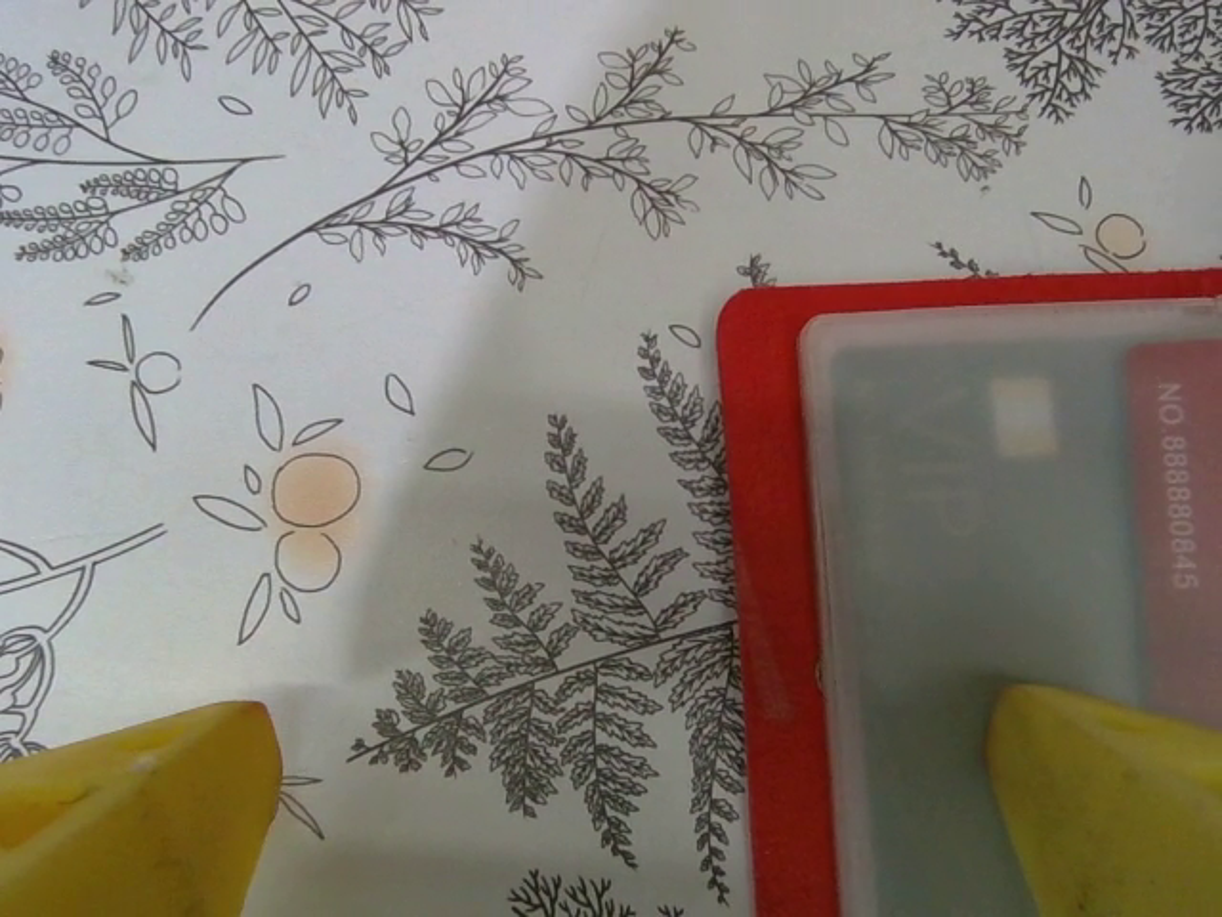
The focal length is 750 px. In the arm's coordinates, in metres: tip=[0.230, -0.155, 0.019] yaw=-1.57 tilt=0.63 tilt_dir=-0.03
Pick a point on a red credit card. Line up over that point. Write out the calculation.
Red credit card: at (1173, 377)
Spot straight below the gripper: (629, 721)
Offset right in the image: about 0.076 m
Offset up in the image: about 0.046 m
Image right, in the arm's axes = (cos(yaw), sin(yaw)) = (cos(-1.57), sin(-1.57)) = (0.001, -1.000)
Image up, in the arm's axes = (-sin(yaw), cos(yaw)) = (1.000, 0.001)
Move = offset right * image right + offset up * image up = 0.076 * (0.001, -1.000) + 0.046 * (1.000, 0.001) = (0.046, -0.076) m
Target = tip + move = (0.230, -0.155) + (0.046, -0.076) = (0.276, -0.231) m
Distance to move = sqrt(0.046^2 + (-0.076)^2) = 0.089 m
Lined up before the move (within 0.02 m)? 0.089 >= 0.02, so no
